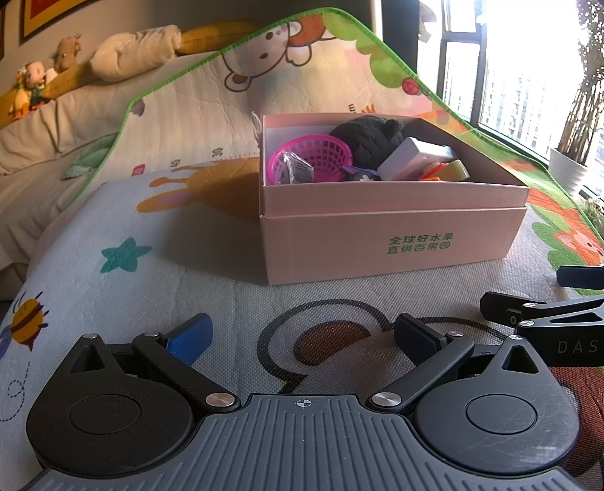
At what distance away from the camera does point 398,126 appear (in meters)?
0.257

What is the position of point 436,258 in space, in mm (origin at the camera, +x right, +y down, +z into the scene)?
(94, 6, 183)

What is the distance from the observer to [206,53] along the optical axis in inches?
34.88

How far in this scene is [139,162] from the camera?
583mm

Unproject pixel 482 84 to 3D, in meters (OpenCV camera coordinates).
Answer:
(1.723, -1.579, 1.966)

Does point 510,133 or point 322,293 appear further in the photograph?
point 510,133

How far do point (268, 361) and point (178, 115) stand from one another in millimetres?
657

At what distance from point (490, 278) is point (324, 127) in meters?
0.228

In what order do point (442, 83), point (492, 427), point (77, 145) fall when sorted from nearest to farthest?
point (492, 427)
point (77, 145)
point (442, 83)

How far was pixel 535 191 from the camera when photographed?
1.029ft

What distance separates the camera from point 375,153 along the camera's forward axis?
0.249m

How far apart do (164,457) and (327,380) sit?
0.101m

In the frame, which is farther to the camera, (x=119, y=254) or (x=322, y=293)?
(x=119, y=254)

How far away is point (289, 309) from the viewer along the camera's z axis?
165 millimetres

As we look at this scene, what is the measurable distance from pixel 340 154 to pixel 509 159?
44.4cm

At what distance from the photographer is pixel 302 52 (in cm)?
48.0

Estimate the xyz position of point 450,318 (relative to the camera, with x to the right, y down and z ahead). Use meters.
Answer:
(0.092, 0.043, 0.155)

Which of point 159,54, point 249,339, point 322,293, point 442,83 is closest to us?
point 249,339

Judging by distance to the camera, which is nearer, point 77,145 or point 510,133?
point 77,145

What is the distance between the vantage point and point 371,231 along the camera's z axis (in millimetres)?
161

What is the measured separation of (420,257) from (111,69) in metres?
1.233

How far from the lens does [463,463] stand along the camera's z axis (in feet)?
0.116

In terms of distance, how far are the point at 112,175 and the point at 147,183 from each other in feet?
1.323
